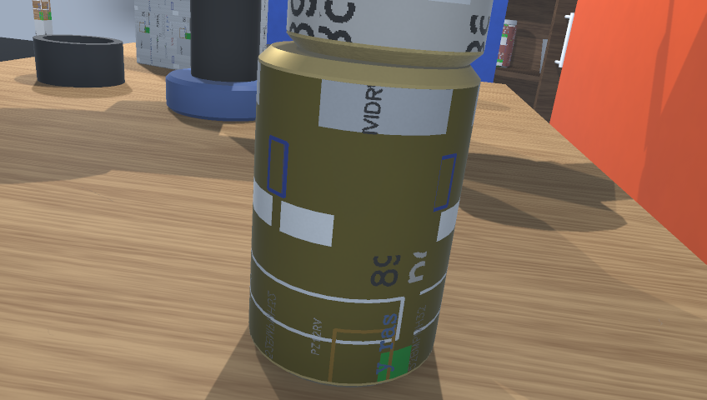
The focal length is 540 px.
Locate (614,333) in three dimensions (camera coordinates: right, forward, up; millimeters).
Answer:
(115, 239, -59)

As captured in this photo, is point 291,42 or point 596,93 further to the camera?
point 596,93

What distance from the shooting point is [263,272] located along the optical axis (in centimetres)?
18.5

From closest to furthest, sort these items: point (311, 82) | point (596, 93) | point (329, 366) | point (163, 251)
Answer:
point (311, 82), point (329, 366), point (163, 251), point (596, 93)

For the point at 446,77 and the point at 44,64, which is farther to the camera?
the point at 44,64

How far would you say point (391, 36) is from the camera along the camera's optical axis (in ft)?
0.49

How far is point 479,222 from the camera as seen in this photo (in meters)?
0.35

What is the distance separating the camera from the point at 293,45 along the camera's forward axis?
0.18 m

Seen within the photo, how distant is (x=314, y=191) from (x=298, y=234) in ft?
0.05

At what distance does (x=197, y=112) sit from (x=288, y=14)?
38.1cm

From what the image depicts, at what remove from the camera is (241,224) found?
12.15 inches

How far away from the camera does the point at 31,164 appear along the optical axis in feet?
1.20

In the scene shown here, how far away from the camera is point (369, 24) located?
5.91 inches

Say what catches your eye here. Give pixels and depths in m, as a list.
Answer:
- can [353, 211]: 0.161 m

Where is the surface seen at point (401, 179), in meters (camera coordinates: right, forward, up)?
(0.014, 0.160, 0.006)

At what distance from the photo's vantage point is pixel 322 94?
15.2 centimetres

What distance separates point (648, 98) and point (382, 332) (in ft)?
1.96

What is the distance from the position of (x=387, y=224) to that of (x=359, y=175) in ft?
0.06
